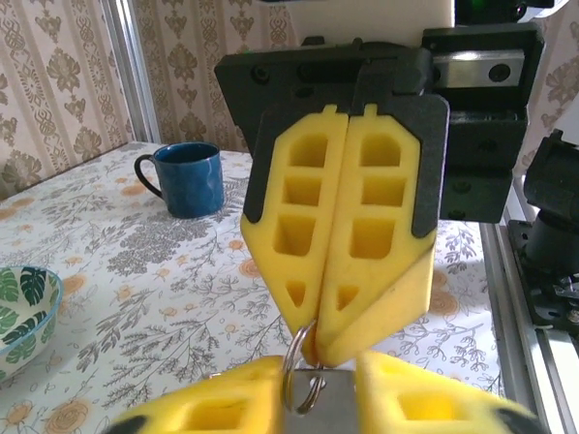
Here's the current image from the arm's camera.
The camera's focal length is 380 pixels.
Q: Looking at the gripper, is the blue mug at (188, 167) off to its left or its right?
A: Left
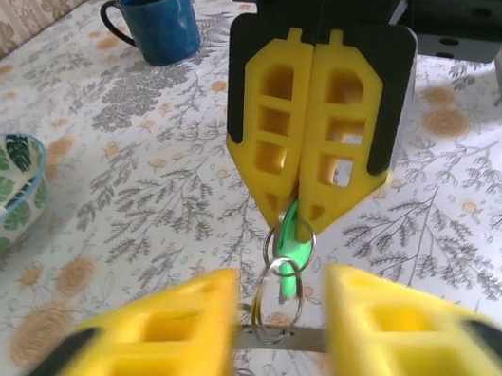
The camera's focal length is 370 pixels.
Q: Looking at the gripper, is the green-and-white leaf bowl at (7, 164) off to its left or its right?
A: Left
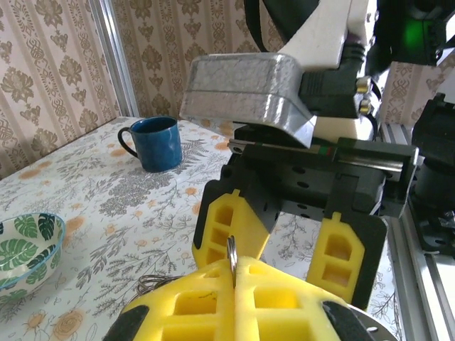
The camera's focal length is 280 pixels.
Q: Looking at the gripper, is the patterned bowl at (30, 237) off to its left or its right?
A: Left
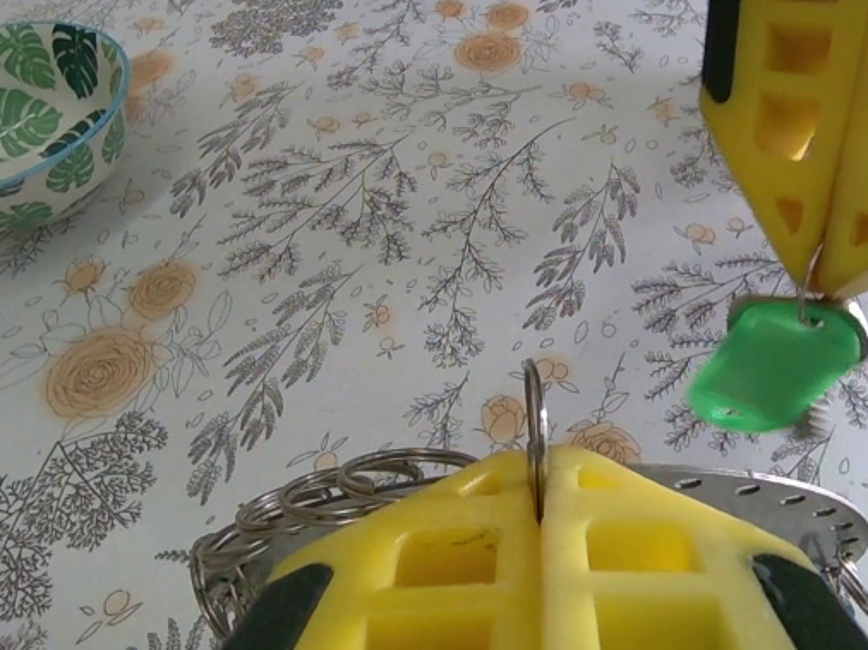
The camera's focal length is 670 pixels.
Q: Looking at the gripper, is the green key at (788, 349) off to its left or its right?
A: Right
